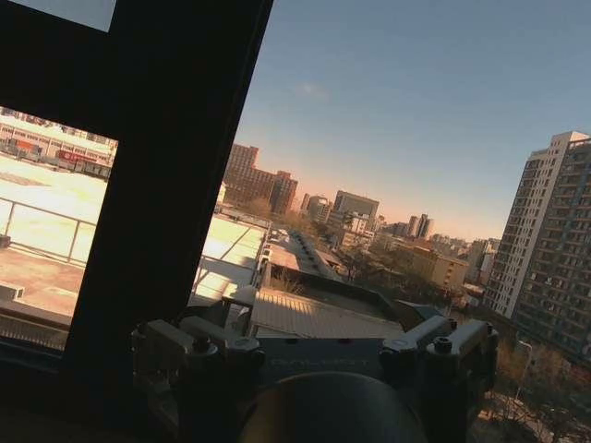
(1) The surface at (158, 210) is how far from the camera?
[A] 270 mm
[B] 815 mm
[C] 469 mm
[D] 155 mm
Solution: C
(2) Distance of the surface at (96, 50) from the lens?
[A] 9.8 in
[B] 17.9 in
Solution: B
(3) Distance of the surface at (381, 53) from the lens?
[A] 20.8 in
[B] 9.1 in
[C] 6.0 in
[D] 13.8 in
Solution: A
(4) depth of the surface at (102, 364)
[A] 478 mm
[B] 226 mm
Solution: A
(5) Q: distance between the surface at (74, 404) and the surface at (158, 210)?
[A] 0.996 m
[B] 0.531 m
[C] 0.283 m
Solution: C
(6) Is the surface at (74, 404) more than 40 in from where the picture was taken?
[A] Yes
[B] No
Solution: B
